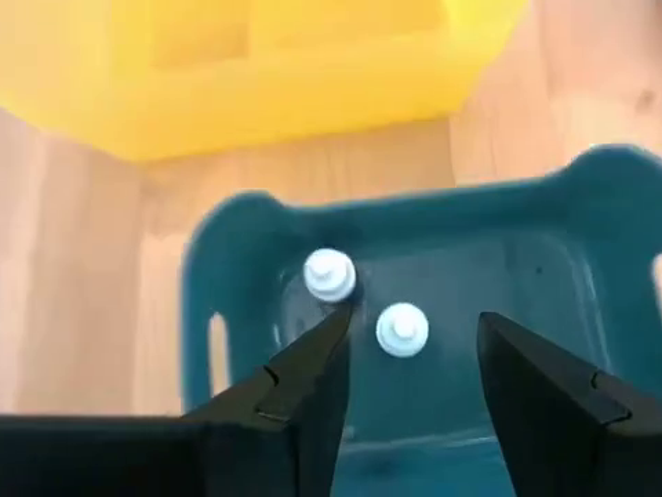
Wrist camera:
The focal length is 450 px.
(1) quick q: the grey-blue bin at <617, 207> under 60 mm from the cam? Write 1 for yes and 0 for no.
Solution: 0
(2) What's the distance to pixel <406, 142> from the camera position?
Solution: 20.1 cm
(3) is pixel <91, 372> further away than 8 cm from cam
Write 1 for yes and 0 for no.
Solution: 1
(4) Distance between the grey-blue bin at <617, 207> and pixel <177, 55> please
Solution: 20.6 cm
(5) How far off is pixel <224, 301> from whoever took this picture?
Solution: 15.5 cm
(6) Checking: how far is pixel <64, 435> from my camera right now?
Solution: 3.7 cm
